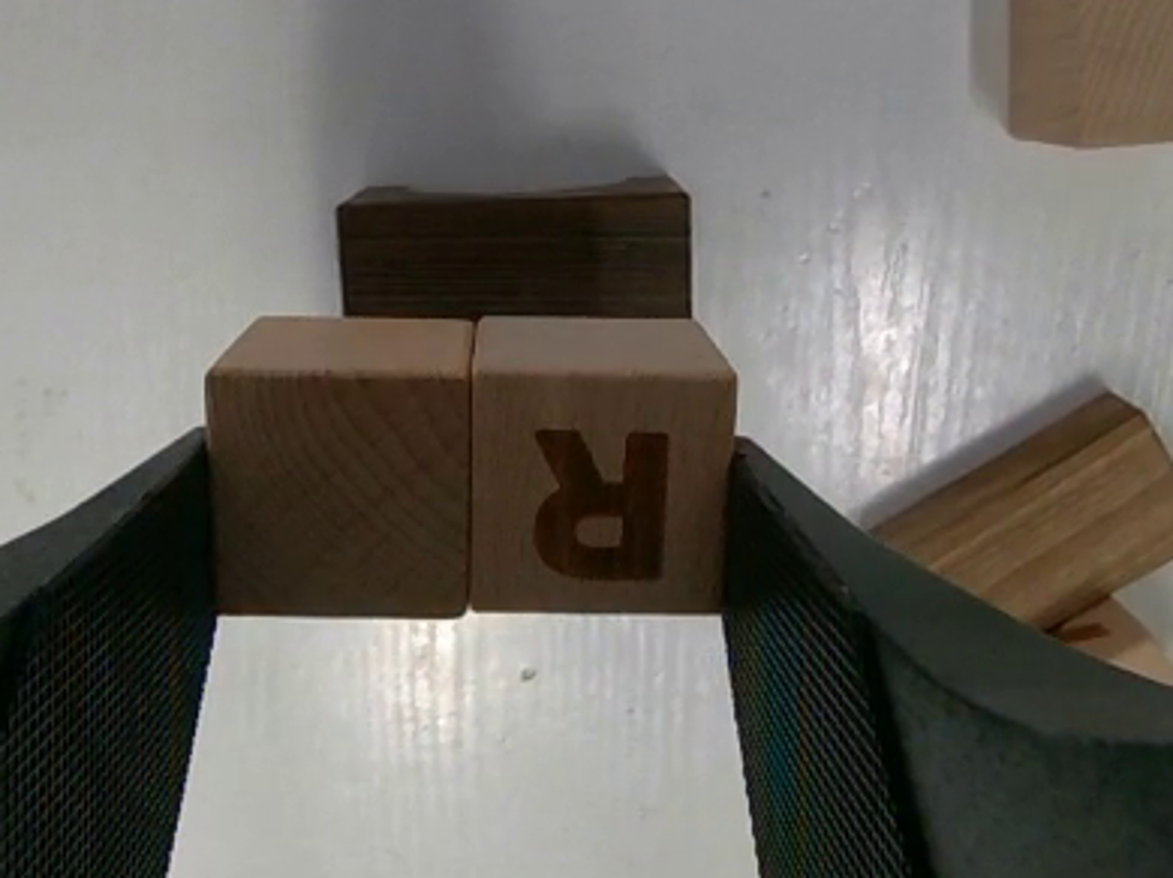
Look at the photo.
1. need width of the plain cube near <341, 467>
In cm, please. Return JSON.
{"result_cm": 3}
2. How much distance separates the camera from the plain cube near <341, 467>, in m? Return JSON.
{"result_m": 0.14}
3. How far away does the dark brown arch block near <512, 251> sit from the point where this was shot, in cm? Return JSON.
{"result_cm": 20}
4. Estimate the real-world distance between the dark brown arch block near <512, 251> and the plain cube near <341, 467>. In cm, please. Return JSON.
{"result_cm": 7}
